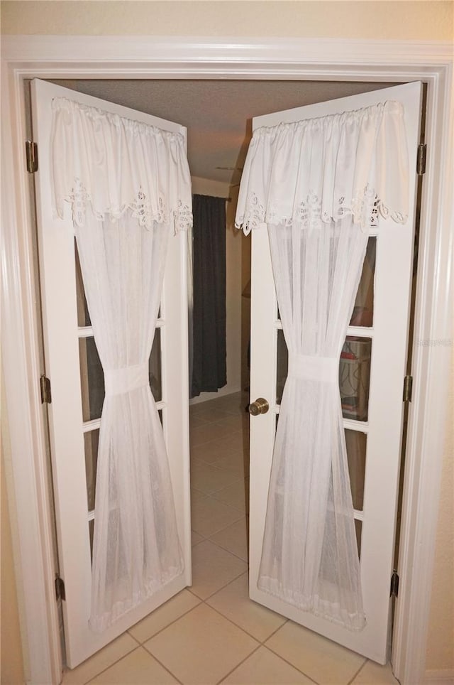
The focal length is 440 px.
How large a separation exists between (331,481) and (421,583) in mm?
465

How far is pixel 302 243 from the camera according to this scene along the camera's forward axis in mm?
1704

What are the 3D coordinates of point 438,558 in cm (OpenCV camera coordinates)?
(77, 79, 160)

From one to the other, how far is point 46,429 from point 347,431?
3.83 feet

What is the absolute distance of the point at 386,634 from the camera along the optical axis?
5.70 feet

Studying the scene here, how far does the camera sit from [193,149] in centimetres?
325

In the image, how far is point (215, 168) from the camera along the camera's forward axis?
3998 mm

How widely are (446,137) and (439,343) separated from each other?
66cm

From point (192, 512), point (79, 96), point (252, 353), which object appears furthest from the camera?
point (192, 512)

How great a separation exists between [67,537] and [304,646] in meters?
1.10

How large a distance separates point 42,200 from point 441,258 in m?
1.35

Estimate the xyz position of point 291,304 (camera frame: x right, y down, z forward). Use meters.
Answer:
(0.26, -0.15, 1.75)

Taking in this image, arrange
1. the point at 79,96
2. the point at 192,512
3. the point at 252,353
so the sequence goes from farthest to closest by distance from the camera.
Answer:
the point at 192,512 → the point at 252,353 → the point at 79,96

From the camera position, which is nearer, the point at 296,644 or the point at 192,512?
the point at 296,644

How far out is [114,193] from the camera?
1.64m

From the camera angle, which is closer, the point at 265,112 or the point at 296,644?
the point at 296,644

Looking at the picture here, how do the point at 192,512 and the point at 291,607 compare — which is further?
the point at 192,512

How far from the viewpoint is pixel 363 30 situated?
132cm

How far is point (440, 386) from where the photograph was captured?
1499 mm

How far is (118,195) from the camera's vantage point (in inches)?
65.2

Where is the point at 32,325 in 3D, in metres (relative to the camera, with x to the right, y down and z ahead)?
(-0.66, -0.06, 1.50)

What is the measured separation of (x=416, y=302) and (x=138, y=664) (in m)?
1.78

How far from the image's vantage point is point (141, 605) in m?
1.99
